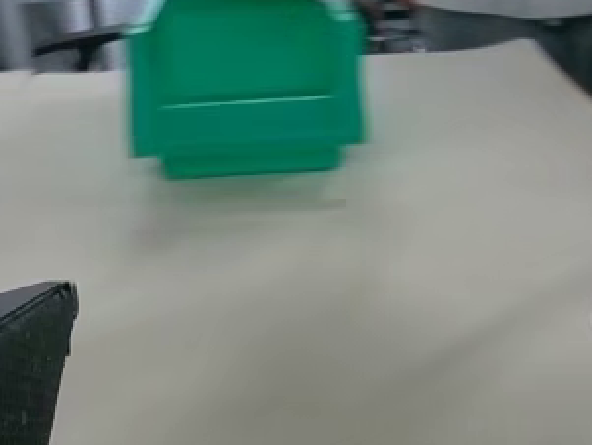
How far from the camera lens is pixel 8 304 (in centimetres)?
8.8

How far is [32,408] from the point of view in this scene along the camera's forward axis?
84 millimetres

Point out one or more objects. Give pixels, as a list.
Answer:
- bin [244,75]

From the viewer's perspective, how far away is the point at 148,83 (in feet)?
1.547

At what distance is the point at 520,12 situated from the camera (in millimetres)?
889

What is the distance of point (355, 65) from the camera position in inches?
18.46

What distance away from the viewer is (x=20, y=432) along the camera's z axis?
8.0 centimetres

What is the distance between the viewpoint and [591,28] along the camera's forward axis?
2.887ft
